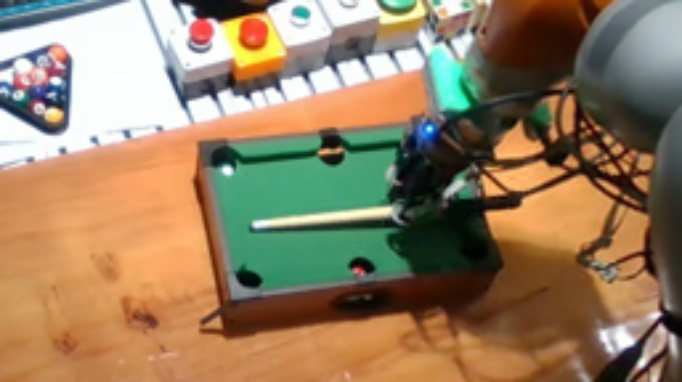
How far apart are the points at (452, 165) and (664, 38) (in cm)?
41.8
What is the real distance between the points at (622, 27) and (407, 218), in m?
0.498
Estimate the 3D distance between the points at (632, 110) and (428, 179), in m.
0.440
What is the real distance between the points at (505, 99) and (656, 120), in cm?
29.1
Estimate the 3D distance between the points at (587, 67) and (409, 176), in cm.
46.0
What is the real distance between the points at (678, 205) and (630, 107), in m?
0.175
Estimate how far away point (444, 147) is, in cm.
134.8
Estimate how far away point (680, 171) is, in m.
0.829
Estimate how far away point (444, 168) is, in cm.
137.2
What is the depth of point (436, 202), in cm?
138.5
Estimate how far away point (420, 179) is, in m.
1.414
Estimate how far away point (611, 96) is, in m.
0.995
